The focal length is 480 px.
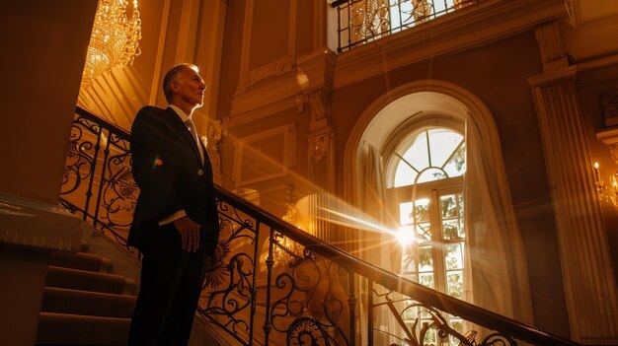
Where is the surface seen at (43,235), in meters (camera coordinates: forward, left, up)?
(1.17, 0.65, -0.15)

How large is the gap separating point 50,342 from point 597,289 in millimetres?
3787

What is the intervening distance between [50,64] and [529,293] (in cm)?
405

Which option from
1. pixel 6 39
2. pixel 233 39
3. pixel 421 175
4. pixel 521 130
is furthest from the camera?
pixel 233 39

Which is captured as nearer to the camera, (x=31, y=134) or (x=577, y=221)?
(x=31, y=134)

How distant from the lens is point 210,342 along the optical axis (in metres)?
2.58

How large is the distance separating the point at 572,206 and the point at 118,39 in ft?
15.1

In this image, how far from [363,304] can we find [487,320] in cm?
287

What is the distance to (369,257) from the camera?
17.2 feet

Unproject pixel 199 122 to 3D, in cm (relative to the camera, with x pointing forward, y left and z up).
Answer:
(704, 161, 74)

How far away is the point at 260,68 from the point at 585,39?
4129mm

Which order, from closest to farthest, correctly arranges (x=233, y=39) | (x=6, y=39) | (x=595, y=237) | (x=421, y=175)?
(x=6, y=39)
(x=595, y=237)
(x=421, y=175)
(x=233, y=39)

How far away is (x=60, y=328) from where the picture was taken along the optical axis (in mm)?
2189

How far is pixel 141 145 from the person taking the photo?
183 centimetres

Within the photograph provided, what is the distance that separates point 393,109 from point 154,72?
347 centimetres

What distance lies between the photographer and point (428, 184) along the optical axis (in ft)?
18.5

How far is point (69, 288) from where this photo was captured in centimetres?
270

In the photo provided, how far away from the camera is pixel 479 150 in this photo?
4.76 meters

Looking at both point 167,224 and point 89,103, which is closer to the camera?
point 167,224

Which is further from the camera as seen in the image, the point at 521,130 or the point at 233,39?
the point at 233,39

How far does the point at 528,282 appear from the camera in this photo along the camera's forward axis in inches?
164

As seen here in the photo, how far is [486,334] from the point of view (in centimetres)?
415

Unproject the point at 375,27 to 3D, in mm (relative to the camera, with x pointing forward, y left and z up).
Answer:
(6207, -865, 1896)
